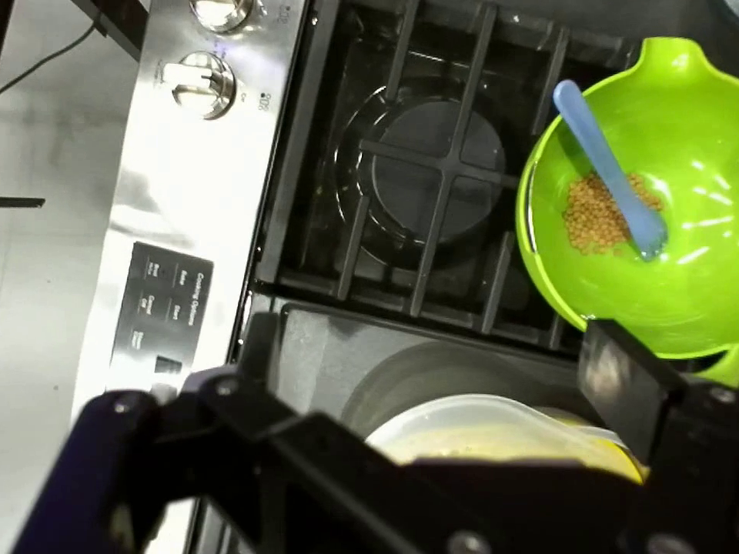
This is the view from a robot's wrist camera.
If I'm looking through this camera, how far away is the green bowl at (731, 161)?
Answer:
397 mm
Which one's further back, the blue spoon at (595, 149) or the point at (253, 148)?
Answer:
the point at (253, 148)
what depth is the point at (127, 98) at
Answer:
1272 mm
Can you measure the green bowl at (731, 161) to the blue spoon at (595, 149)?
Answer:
97 mm
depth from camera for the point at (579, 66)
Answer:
456 mm
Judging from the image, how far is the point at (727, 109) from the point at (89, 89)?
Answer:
1285 mm
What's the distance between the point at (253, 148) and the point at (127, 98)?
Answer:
988 mm
